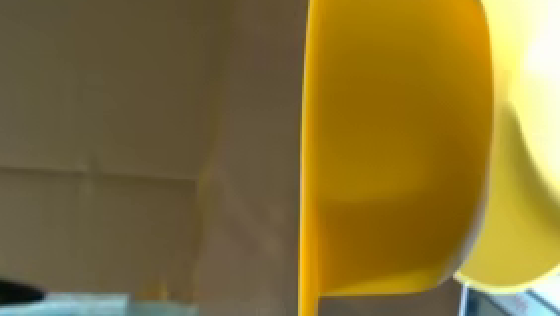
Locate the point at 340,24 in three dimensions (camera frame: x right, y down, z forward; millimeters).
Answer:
(9, -20, 99)

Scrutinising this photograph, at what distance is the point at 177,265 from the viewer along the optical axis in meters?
1.06

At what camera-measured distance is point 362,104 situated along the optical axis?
96 mm

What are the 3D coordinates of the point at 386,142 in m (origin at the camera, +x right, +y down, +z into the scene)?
(0.016, -0.002, 0.096)

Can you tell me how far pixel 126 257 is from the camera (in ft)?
3.38

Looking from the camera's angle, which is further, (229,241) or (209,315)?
(209,315)

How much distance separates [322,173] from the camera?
9.5 centimetres

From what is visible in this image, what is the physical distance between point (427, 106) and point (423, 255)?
0.02 metres

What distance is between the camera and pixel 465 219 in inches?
3.95

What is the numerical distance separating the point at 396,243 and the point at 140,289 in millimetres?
1005

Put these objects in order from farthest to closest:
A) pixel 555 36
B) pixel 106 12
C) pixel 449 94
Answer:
pixel 106 12 > pixel 555 36 > pixel 449 94

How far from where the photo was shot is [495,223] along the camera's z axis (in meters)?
0.24

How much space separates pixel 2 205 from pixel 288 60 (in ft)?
1.72

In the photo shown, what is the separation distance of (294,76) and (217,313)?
39.2 cm

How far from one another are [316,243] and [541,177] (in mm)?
172

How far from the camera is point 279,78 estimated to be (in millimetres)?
717

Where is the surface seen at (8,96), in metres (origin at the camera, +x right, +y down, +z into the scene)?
(-0.384, -0.087, 0.919)

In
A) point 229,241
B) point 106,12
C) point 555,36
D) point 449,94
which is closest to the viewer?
point 449,94

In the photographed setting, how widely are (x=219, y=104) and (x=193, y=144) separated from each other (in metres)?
0.08

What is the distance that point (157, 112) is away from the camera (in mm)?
986

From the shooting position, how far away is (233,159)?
0.88m

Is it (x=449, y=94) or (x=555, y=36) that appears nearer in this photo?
(x=449, y=94)
